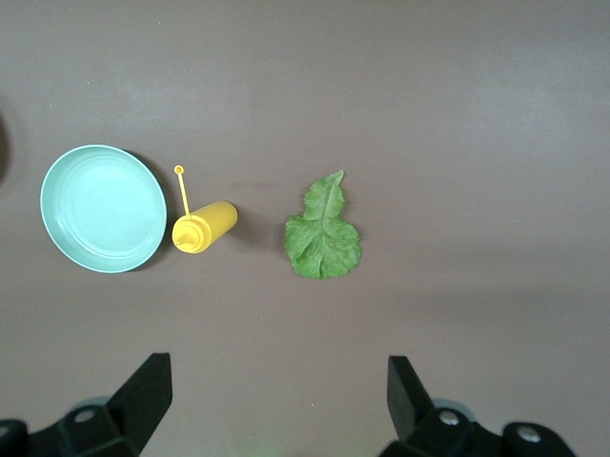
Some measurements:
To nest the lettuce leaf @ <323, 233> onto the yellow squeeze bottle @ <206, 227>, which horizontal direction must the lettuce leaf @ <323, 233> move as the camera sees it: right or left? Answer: left
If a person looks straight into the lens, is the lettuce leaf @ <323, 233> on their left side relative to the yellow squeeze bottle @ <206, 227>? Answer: yes
